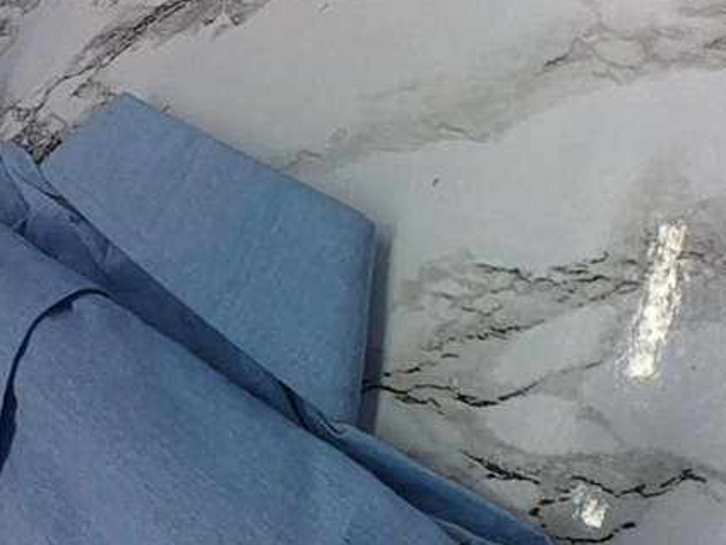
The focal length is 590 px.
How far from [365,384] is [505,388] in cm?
3.4

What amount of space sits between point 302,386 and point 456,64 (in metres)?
0.09

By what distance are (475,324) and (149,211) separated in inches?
3.75

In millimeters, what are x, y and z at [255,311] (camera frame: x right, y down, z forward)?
(-25, 9, 135)

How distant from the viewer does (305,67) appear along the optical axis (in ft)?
0.57

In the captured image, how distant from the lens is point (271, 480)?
111 millimetres

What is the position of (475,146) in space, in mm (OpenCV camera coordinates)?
(27, -31, 141)

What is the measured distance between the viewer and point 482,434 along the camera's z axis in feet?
0.41

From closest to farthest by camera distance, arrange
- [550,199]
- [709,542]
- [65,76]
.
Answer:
1. [709,542]
2. [550,199]
3. [65,76]

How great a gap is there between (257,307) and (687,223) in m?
0.10

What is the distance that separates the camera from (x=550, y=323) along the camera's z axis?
0.12 metres

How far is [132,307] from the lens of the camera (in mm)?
163

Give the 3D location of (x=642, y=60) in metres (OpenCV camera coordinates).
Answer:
(0.068, -0.052, 0.127)

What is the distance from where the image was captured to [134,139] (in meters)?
0.17

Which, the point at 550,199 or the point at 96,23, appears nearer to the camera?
the point at 550,199

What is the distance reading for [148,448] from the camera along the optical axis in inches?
4.74

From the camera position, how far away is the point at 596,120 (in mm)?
129

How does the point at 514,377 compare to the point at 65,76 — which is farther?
the point at 65,76

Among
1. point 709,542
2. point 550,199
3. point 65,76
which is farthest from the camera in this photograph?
point 65,76

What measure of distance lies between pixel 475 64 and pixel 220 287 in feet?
0.28

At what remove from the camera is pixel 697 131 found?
117 millimetres

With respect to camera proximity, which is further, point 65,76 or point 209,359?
point 65,76

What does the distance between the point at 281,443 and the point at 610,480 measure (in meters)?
0.07
